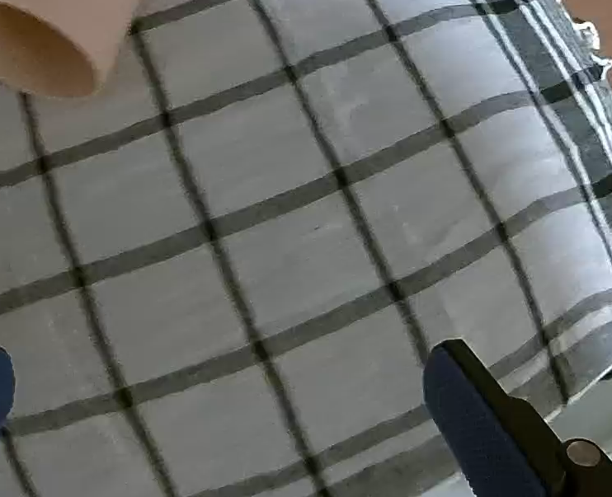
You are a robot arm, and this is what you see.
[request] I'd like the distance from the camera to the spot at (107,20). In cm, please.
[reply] 16.5 cm
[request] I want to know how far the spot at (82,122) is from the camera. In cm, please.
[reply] 20.4 cm
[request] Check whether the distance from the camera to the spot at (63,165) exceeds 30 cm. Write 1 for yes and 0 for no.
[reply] 0
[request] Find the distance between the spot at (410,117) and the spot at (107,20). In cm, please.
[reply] 13.8 cm
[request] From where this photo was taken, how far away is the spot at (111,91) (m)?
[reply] 0.208 m
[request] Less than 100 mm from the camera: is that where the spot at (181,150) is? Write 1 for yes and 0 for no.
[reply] 0
